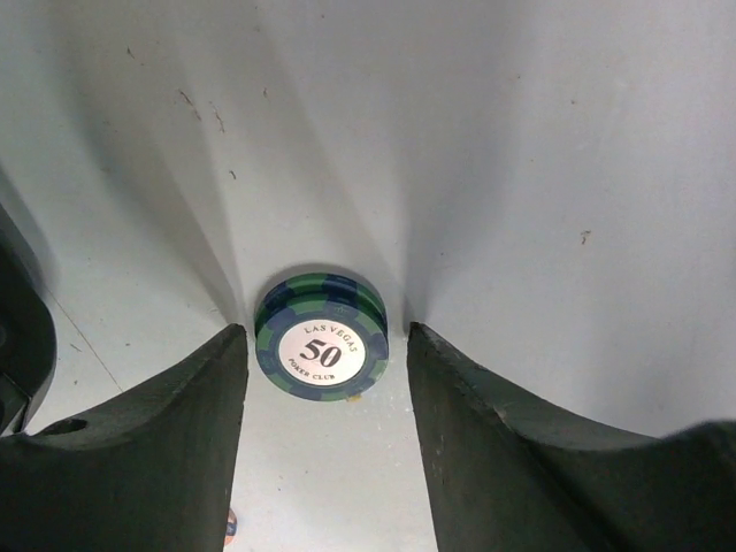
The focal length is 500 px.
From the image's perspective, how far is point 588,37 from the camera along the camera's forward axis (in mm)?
110

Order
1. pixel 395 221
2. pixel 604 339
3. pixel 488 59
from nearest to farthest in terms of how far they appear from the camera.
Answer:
pixel 488 59, pixel 395 221, pixel 604 339

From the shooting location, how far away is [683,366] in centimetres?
16.2

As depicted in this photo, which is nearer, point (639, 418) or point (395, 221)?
point (395, 221)

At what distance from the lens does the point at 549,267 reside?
140mm

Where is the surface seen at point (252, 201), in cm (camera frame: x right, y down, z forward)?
(-3.0, -1.9, 12.7)

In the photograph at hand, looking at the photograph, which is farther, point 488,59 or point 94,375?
point 94,375

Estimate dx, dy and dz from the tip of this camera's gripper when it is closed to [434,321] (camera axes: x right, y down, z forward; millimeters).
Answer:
(32, -4, 1)

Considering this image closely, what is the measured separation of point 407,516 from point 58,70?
0.641 ft

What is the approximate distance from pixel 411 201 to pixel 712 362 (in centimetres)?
11.1

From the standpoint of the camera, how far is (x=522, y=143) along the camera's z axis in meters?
0.122

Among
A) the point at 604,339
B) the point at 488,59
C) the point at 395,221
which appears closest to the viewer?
the point at 488,59

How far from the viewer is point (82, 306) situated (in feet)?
0.470

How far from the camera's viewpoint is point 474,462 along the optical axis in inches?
3.25

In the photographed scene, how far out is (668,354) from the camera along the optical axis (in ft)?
0.521

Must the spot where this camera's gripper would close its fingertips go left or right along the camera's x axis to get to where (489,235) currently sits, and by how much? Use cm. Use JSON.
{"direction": "right", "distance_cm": 4.5}

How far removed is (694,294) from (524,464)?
11.3cm

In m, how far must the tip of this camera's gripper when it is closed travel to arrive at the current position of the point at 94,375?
0.081

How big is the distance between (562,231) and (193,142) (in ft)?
0.320

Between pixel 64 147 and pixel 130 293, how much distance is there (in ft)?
0.146

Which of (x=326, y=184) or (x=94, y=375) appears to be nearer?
(x=326, y=184)

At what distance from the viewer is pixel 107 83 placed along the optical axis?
0.110 metres

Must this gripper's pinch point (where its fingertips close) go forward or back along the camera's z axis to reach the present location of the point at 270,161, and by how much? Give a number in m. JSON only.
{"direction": "back", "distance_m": 0.027}

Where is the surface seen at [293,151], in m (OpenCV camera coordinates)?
(-0.018, -0.031, 0.120)

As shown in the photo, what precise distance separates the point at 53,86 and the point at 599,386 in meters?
0.178

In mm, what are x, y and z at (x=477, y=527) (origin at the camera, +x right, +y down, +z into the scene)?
(17, 40, 80)

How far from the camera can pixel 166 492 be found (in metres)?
0.072
